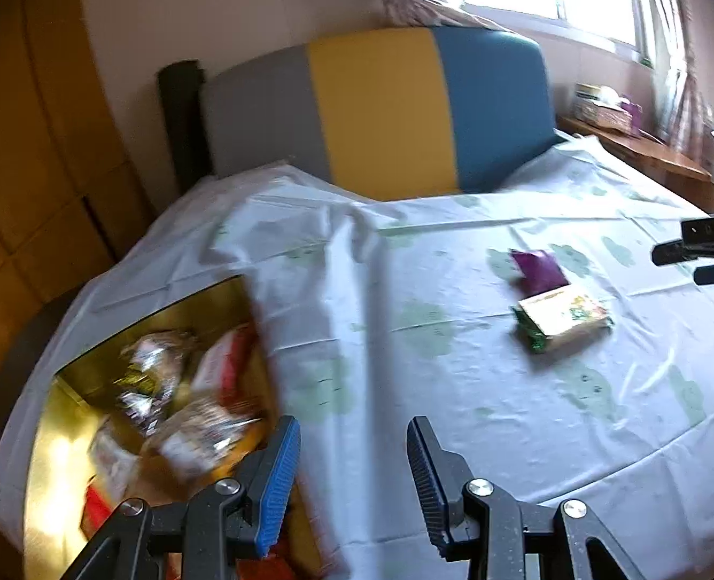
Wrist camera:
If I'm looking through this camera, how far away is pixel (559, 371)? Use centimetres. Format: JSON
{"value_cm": 22.0}
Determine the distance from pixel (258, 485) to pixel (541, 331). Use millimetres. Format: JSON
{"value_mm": 240}
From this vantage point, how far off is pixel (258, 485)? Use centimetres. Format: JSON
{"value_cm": 7.1}
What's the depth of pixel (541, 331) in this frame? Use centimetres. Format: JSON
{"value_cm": 23.5}
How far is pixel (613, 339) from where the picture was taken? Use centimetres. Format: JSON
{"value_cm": 23.5}
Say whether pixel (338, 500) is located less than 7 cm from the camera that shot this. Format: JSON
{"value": false}
